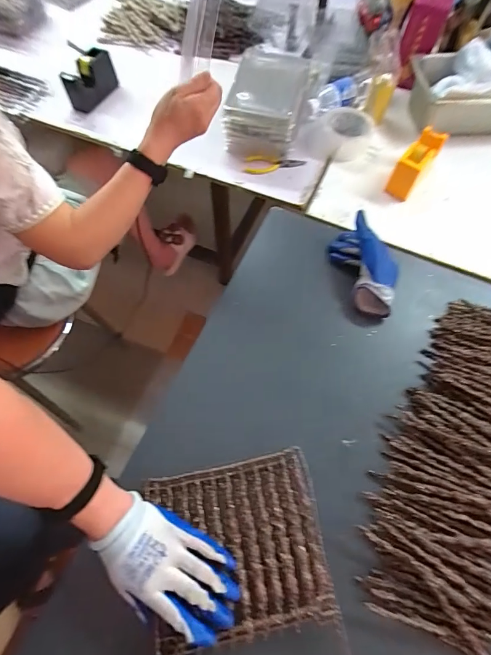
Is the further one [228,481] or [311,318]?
[311,318]

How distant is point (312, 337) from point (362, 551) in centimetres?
33.8

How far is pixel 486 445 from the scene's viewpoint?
502mm

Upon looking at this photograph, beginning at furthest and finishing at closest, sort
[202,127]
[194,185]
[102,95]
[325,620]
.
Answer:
[194,185], [102,95], [202,127], [325,620]

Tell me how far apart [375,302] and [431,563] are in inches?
14.55

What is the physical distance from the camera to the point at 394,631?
0.435 metres

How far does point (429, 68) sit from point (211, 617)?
107.0 cm

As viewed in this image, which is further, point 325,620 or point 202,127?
point 202,127

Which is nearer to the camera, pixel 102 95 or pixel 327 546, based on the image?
pixel 327 546

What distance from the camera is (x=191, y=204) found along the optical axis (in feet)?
4.284

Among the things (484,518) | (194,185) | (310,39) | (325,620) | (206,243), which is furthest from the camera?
(206,243)

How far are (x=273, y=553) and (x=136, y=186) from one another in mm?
553

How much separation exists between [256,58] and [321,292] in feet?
1.770

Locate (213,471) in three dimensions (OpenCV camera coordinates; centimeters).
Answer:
(-4.4, 19.9, 50.1)

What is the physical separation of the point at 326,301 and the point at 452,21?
0.742m

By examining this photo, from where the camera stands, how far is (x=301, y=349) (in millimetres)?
683

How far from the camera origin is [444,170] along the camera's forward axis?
754 millimetres

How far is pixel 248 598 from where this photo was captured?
16.67 inches

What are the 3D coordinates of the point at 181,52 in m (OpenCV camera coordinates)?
(-0.174, -0.745, 0.981)

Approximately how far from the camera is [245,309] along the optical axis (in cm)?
66.0

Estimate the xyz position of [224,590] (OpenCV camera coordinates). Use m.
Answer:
(-0.023, 0.299, 0.413)

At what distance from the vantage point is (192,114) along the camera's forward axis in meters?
0.552

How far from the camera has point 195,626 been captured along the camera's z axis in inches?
15.78
